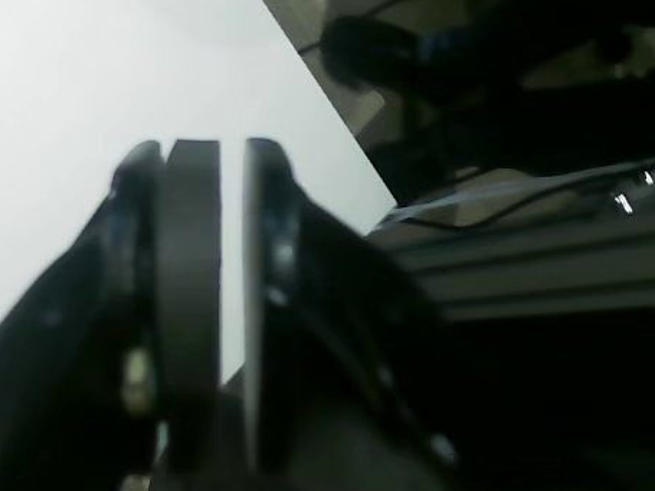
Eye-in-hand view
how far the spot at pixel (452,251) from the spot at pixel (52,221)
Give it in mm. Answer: 297 millimetres
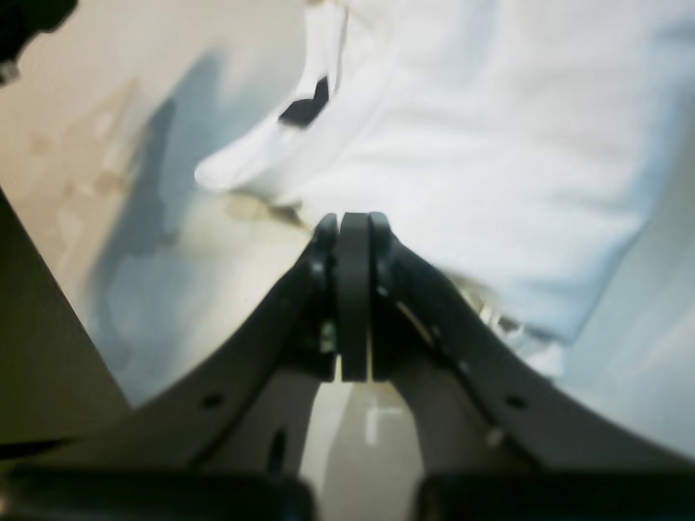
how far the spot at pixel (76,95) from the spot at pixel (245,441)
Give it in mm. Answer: 427 millimetres
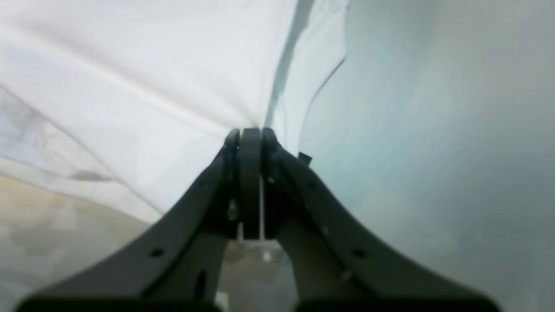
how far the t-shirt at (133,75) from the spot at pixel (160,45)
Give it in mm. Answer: 23 millimetres
